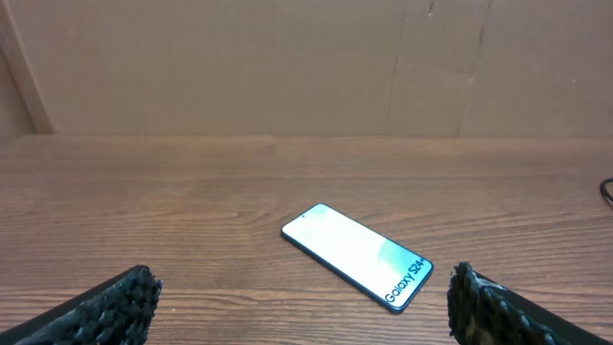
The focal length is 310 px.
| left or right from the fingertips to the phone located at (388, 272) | right |
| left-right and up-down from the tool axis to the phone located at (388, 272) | right: 8.1 cm, down: 15.4 cm |
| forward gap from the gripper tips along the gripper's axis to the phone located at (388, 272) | 16.5 cm |
